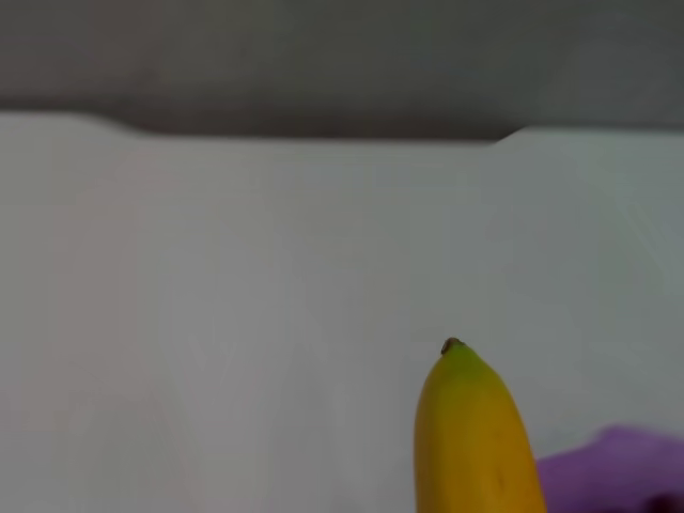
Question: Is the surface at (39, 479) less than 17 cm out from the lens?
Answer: no

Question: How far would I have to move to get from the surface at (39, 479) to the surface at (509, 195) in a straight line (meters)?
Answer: 0.430 m

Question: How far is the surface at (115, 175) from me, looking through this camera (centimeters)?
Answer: 44.7 cm

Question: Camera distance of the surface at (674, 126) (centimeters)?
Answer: 71.1 cm

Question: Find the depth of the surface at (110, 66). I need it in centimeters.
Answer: 46.1 cm

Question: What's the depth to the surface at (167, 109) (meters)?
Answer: 0.500 m

